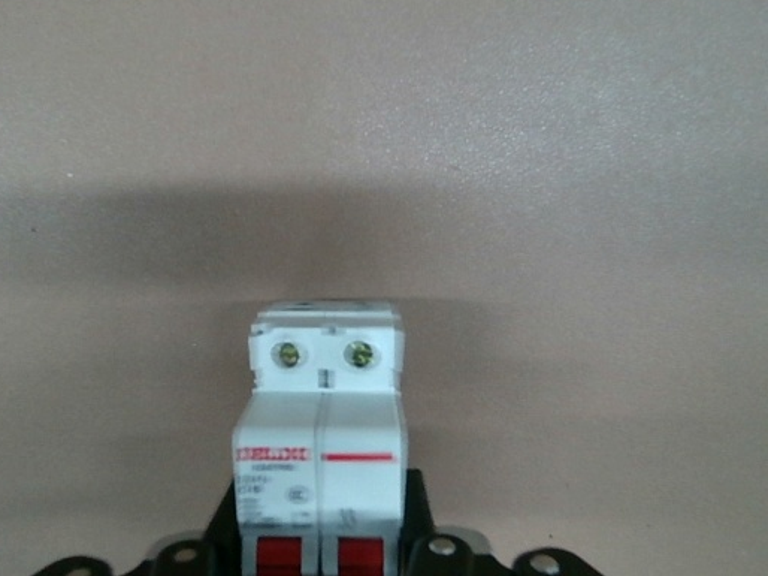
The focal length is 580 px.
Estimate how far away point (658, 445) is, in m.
0.183
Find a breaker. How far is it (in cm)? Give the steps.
Position in the image: (320, 439)
Edge pixels: (235, 467), (405, 464)
Span in the image = √((405 - 235)² + (467 - 464)²) = 170 px
True span ≈ 3.8 cm
Distance from the camera = focal length × true span / span in the image = 580 × 3.8 / 170 = 13.0 cm
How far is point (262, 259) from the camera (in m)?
0.176
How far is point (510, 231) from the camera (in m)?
0.172
